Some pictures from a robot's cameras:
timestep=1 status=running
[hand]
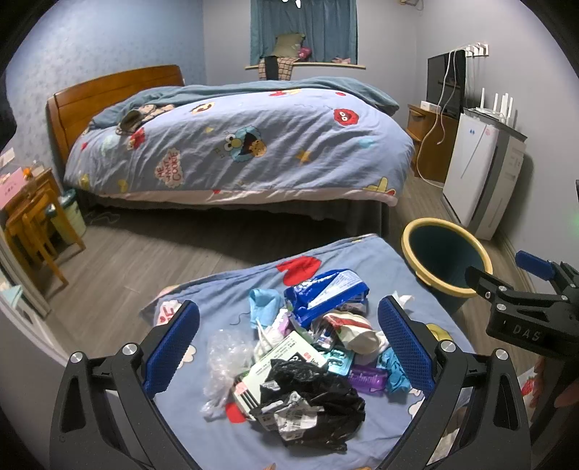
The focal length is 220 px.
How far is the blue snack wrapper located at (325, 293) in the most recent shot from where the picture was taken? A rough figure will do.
~0.34 m
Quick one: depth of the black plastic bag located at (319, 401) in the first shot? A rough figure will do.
~0.20 m
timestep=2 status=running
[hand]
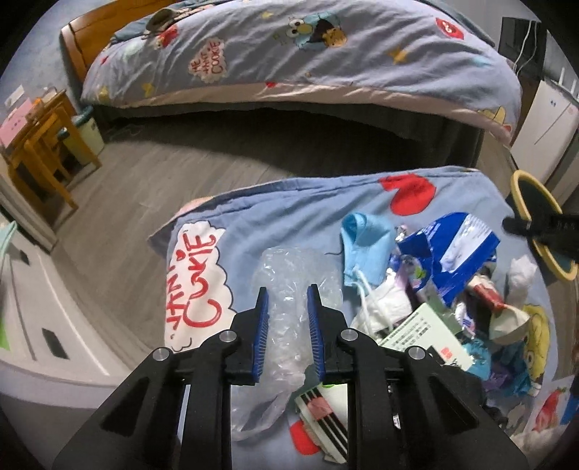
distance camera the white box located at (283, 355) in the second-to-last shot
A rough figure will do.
~0.27 m
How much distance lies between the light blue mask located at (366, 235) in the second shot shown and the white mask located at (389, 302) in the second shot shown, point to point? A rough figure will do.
~0.06 m
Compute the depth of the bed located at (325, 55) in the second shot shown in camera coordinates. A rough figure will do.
~0.37 m
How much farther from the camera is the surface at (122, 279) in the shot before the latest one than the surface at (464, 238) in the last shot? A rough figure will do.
0.55 m
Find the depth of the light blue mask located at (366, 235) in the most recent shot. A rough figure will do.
~0.19 m
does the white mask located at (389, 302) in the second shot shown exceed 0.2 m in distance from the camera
no
